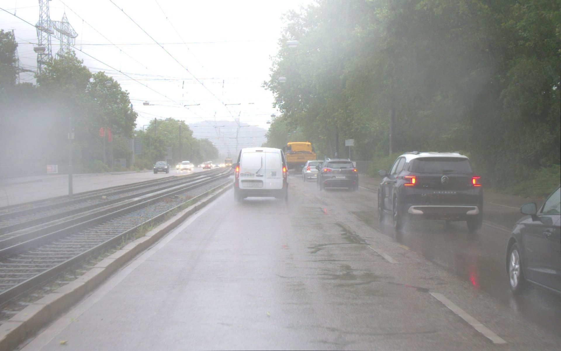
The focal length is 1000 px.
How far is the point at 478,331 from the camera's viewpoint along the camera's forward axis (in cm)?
870

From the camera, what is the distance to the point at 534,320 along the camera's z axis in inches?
413

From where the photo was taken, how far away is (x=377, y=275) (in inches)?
499

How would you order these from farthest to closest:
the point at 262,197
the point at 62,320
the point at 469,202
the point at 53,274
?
1. the point at 262,197
2. the point at 469,202
3. the point at 53,274
4. the point at 62,320

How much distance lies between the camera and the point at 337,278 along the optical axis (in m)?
11.9

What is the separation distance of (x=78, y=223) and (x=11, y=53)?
5662cm

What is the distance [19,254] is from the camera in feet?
56.0

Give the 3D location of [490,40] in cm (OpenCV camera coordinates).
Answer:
(746, -460, 3528)

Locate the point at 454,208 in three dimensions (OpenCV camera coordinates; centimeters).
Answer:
(343, 71, 1951)

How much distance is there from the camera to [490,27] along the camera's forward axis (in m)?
35.3

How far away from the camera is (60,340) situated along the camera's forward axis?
7.98 meters

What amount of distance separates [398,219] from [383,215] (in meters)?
1.11

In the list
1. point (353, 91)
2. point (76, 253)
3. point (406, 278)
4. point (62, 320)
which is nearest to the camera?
point (62, 320)

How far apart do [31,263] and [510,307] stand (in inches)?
339

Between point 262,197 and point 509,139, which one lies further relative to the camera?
point 509,139

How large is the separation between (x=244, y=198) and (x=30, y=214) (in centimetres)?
651

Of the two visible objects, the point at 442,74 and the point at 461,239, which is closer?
the point at 461,239

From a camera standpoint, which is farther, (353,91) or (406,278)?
(353,91)

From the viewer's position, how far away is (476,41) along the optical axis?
37532mm

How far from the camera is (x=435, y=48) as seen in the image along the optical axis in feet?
129

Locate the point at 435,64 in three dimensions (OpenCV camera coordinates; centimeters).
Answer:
(613, -414, 3907)

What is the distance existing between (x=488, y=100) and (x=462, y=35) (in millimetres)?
2692

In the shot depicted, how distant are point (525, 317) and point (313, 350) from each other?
281 cm
